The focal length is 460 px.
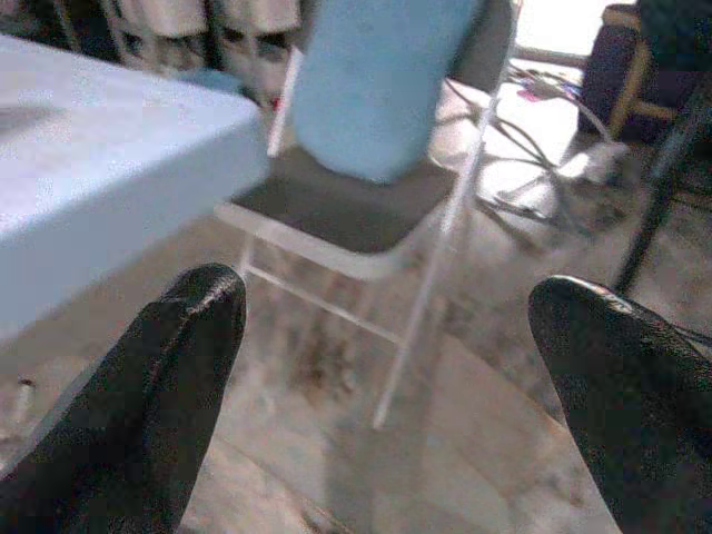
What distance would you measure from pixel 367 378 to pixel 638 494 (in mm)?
952

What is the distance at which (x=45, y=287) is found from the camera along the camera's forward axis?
212mm

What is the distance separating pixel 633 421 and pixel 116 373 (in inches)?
3.01

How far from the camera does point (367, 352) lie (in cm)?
105.2

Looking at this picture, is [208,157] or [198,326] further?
[208,157]

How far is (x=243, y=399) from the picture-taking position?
0.950 meters

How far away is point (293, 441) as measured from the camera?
2.917 feet

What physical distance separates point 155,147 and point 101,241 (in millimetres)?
57

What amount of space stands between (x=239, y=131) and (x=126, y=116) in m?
0.067

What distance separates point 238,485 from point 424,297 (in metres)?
0.481

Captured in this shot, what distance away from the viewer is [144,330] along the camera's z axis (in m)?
0.070

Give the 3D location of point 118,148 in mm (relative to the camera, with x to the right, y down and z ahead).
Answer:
(-128, -63, 239)

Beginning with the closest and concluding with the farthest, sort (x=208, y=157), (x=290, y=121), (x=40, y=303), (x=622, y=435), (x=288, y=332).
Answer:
1. (x=622, y=435)
2. (x=40, y=303)
3. (x=208, y=157)
4. (x=290, y=121)
5. (x=288, y=332)

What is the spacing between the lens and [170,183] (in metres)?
0.250

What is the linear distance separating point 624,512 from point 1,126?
0.330 m

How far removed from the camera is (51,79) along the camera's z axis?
0.311 m

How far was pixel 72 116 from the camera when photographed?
268mm

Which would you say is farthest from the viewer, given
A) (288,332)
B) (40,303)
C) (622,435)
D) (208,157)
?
(288,332)

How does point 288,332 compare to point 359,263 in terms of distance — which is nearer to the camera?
point 359,263

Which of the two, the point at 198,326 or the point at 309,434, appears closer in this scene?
the point at 198,326

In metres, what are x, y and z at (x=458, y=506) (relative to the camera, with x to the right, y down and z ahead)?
(0.175, 0.431, 0.816)

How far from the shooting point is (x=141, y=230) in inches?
9.67

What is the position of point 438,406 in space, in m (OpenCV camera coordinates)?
(0.161, 0.292, 0.951)
